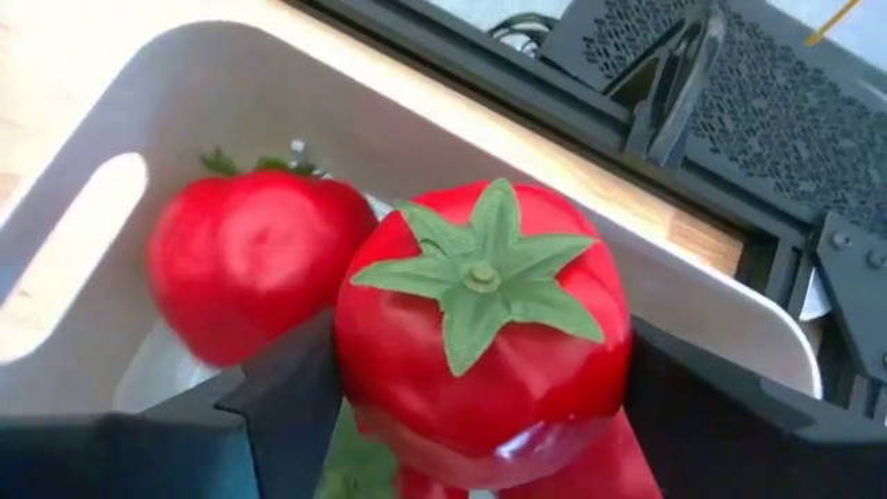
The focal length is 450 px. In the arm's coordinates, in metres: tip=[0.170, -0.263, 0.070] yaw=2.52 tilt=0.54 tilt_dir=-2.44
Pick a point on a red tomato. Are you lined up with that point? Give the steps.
Red tomato: pixel (477, 345)
Where the gripper would land: (490, 328)
Error right in the image ≈ -0.010 m
Error up in the image ≈ -0.003 m
Image right, in the arm's axes = (cos(yaw), sin(yaw)) = (cos(2.52), sin(2.52)) = (-0.813, 0.582)
Image up, in the arm's axes = (-sin(yaw), cos(yaw)) = (-0.582, -0.813)
Move = error right · image right + error up · image up = -0.010 · (-0.813, 0.582) + (-0.003) · (-0.582, -0.813) = (0.010, -0.003) m
Goal = tip + move = (0.170, -0.263) + (0.010, -0.003) = (0.180, -0.266) m
Distance to move = √(0.010² + (-0.003)²) = 0.010 m
Lined up (within 0.02 m)? 0.010 < 0.02, so yes
